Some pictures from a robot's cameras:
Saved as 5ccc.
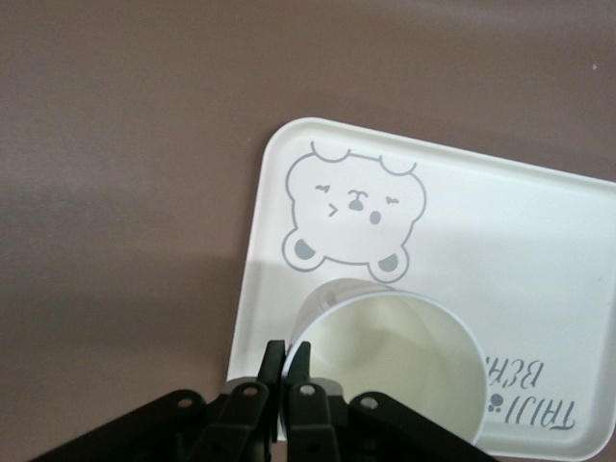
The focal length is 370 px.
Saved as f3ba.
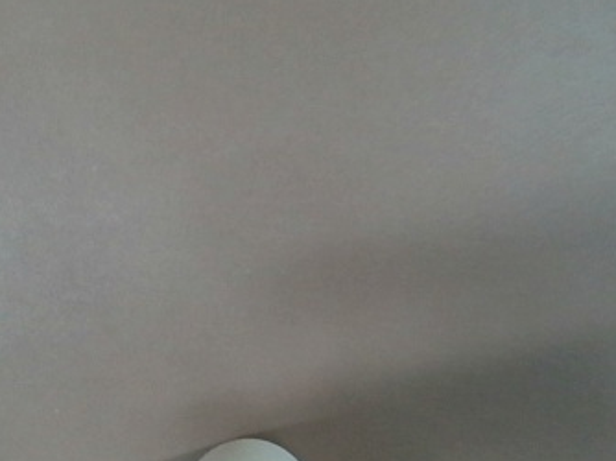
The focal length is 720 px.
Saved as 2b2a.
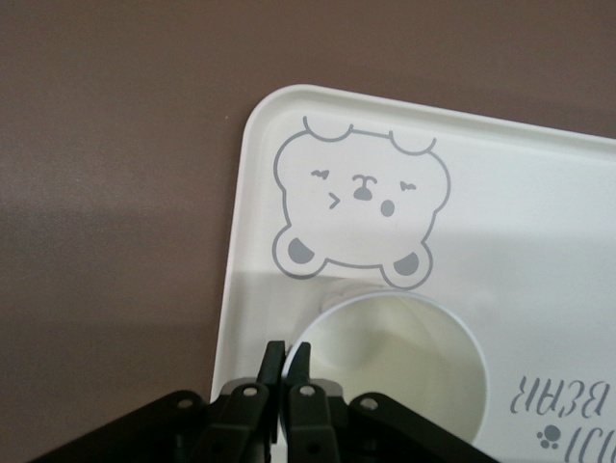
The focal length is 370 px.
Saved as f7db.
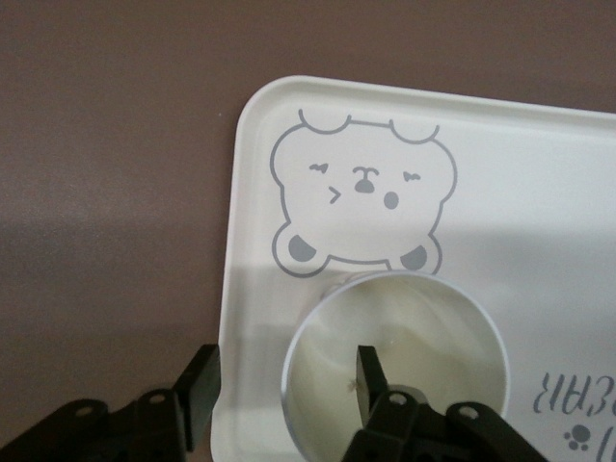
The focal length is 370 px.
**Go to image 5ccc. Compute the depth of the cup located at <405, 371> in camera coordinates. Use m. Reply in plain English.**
Looks like 0.197 m.

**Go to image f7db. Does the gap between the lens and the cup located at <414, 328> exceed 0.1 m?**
yes

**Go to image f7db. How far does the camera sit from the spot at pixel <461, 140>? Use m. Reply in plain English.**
I'd say 0.211 m.

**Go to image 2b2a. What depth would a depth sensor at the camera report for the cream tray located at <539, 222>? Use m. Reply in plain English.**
It's roughly 0.229 m from the lens.

